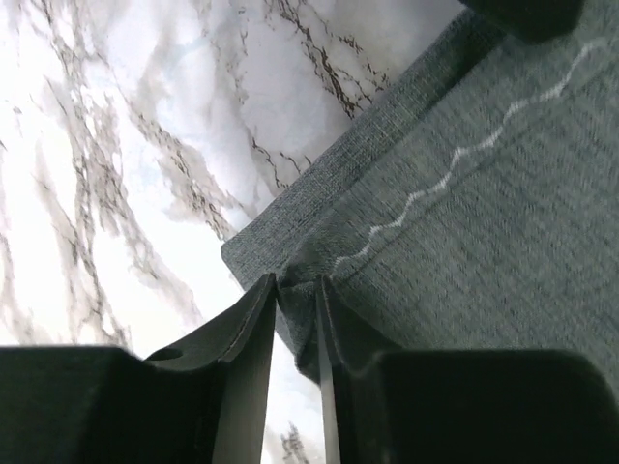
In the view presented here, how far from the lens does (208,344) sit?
0.08 metres

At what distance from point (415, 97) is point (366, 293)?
0.266 ft

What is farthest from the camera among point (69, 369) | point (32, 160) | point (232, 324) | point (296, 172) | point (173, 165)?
point (32, 160)

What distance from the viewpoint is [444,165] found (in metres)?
0.14

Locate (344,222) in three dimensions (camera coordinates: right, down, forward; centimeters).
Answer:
(1.4, -0.6, 15.7)

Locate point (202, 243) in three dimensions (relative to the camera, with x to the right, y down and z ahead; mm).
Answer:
(-60, 4, 208)

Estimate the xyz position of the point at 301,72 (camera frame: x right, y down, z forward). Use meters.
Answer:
(-0.005, -0.076, 0.176)

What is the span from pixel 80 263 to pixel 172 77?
13.7 centimetres

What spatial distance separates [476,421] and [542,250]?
0.13 meters

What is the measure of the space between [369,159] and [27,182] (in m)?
0.24

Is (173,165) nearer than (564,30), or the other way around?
(564,30)

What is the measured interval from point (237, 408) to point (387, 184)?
0.332 feet

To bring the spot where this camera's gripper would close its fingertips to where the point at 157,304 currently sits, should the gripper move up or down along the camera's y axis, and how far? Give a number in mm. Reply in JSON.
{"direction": "down", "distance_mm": 22}

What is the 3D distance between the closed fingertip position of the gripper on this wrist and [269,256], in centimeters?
3.0

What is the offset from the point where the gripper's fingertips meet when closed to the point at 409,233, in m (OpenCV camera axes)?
(0.045, -0.020, 0.003)

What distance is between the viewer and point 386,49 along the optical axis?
0.526ft

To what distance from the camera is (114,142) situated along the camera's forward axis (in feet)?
0.73

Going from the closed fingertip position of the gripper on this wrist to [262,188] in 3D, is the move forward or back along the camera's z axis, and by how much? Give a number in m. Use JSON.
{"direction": "forward", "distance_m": 0.041}

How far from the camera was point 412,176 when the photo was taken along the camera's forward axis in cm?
14.5

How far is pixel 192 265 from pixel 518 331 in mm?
163

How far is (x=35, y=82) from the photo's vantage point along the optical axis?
9.58 inches

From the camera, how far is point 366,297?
164 mm

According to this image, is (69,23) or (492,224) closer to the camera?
(492,224)

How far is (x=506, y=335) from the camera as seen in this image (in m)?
0.15

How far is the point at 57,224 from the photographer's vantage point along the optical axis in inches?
9.92

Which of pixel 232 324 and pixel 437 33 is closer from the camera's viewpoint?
pixel 232 324

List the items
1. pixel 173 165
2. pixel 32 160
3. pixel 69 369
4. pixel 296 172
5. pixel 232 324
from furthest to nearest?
pixel 32 160
pixel 173 165
pixel 296 172
pixel 232 324
pixel 69 369
